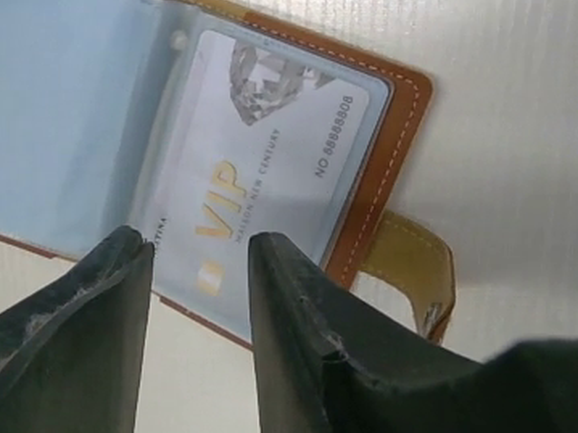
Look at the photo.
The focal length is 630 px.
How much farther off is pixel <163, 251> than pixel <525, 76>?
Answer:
3.7 cm
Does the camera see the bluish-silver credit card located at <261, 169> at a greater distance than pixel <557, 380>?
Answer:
Yes
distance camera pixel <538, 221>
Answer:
18.3 cm
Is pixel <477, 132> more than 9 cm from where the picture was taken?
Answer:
Yes
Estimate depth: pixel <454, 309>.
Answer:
19.8 cm
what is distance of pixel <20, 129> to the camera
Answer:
19.9 cm
